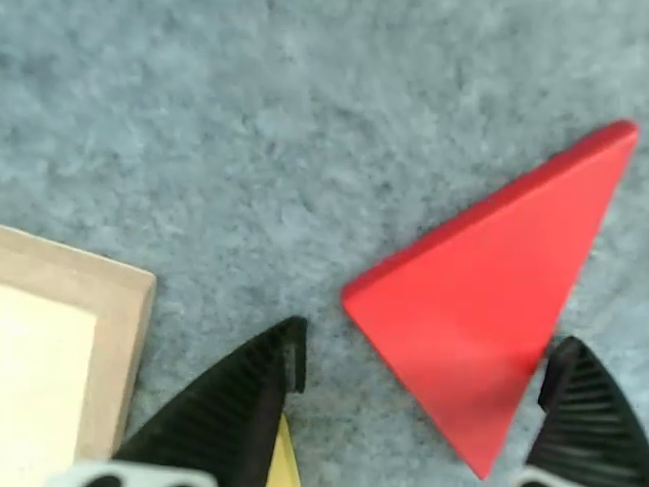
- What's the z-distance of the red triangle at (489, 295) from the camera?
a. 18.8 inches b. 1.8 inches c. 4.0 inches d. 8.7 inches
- c
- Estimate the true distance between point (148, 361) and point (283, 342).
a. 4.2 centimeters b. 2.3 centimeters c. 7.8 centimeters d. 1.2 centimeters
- a
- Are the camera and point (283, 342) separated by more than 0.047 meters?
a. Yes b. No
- a
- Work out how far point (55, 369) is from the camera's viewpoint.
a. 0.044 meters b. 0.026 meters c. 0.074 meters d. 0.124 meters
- d
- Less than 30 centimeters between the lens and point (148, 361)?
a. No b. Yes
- b
